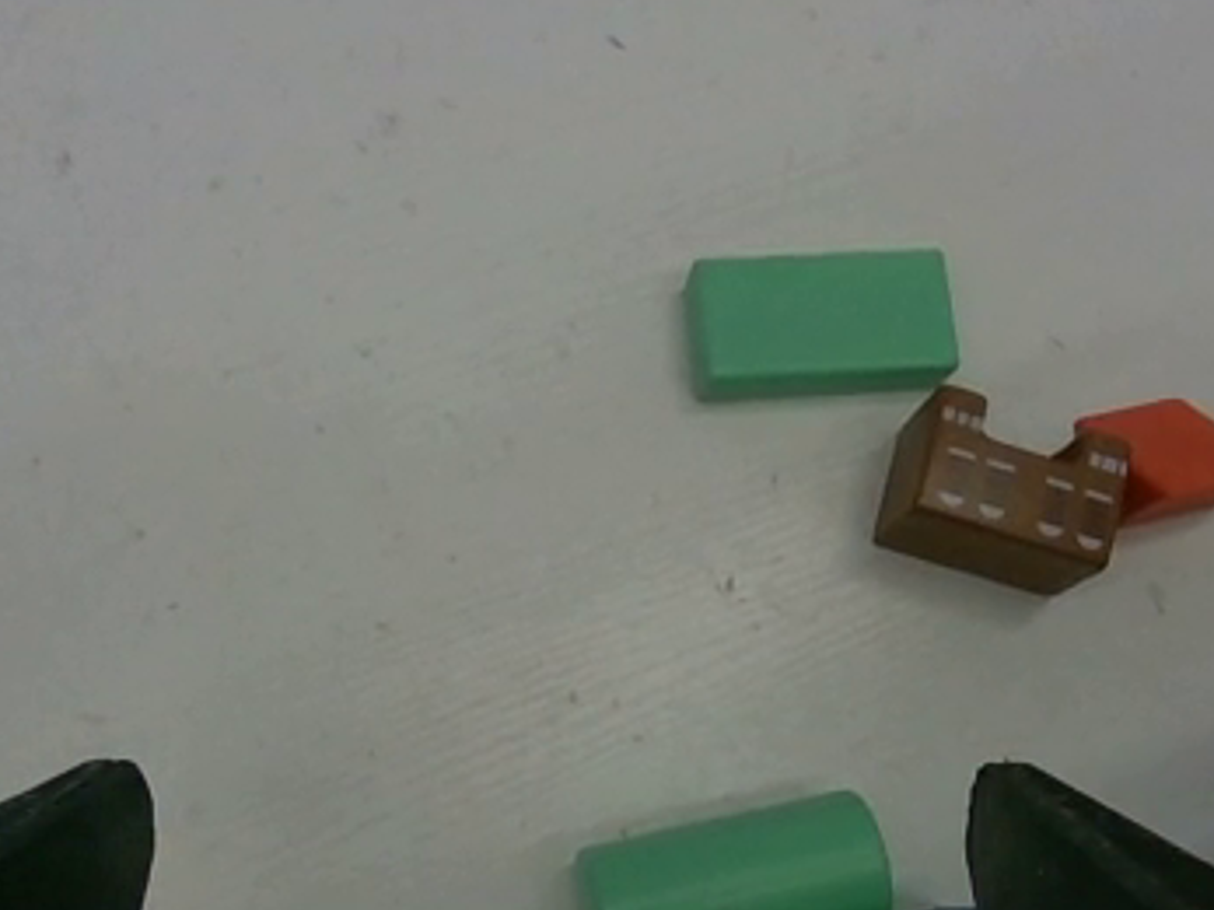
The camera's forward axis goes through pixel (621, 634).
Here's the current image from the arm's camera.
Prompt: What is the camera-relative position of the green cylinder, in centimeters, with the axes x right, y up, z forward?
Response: (3.2, -4.8, 26.9)

